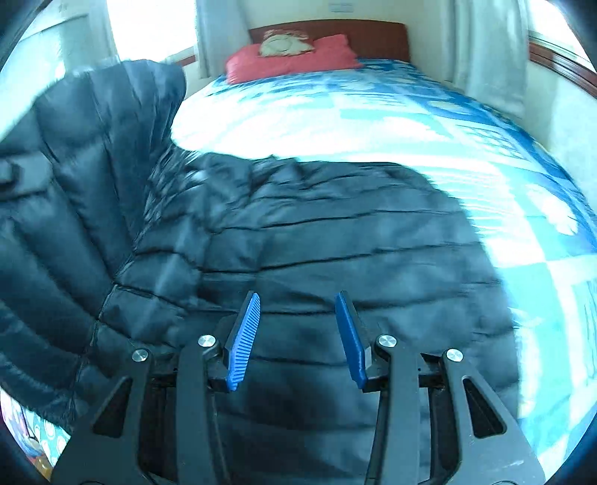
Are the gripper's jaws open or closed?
Open.
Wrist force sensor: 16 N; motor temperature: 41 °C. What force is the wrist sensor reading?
16 N.
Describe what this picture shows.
A two-fingered gripper is held over a dark, puffy quilted garment spread on a bed with blue and white patterned bedding and pillows at the far end.
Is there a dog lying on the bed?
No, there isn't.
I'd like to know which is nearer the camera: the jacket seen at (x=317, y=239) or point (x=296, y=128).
the jacket seen at (x=317, y=239)
